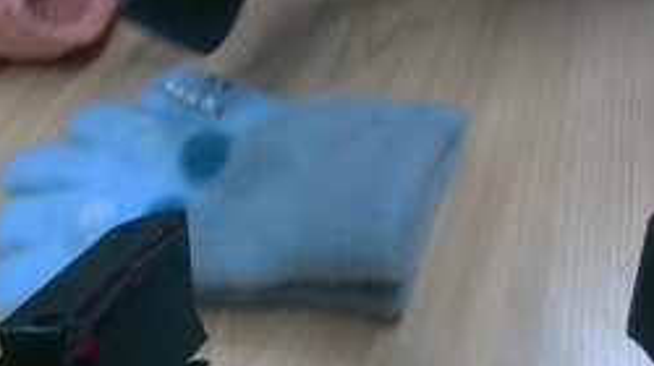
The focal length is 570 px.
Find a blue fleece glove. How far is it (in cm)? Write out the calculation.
Location: (304, 179)
Edges: (4, 190), (443, 193)
Size in pixels = sqrt((443 - 4)^2 + (193 - 190)^2) = 439 px
Real size: about 13.2 cm
Depth = focal length * real size / size in pixels = 570 * 13.2 / 439 = 17.1 cm
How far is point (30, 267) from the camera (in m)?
0.150
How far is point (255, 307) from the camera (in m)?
0.156
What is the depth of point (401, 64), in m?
0.214
